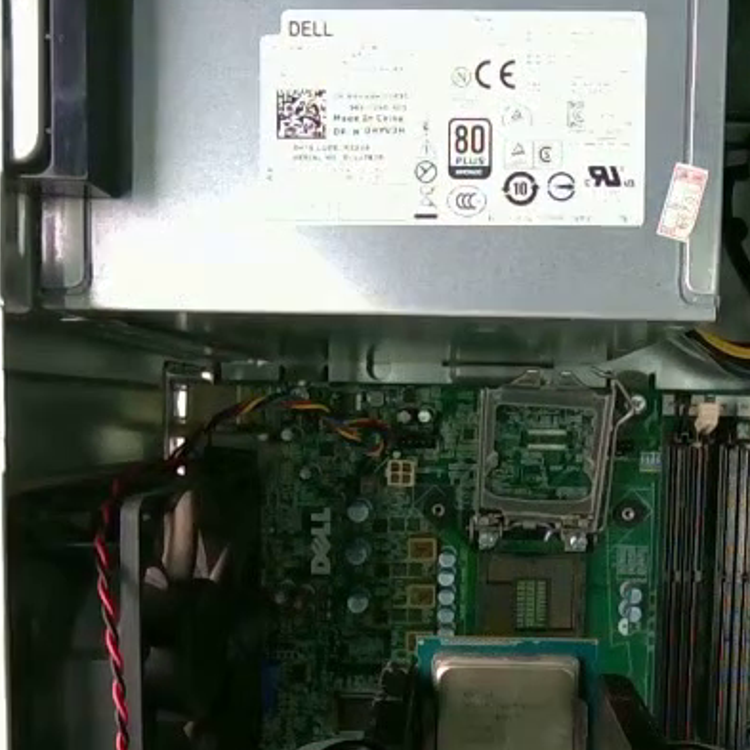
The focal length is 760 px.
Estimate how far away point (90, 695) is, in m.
0.16
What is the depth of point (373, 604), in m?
0.30
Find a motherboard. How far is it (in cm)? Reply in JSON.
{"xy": [367, 563], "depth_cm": 30.1}
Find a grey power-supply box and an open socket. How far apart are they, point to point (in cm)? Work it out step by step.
Grey power-supply box: at (386, 161), depth ~ 15.3 cm
Open socket: at (527, 596), depth ~ 30.0 cm
Offset across the image ~ 12.1 cm
Depth offset = 30.0 - 15.3 = 14.7 cm
Distance = sqrt(offset across the image**2 + depth offset**2) = sqrt(12.1**2 + 14.7**2) = 19.0 cm
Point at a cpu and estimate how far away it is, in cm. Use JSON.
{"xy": [502, 729], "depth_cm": 15.6}
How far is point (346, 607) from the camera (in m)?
0.30
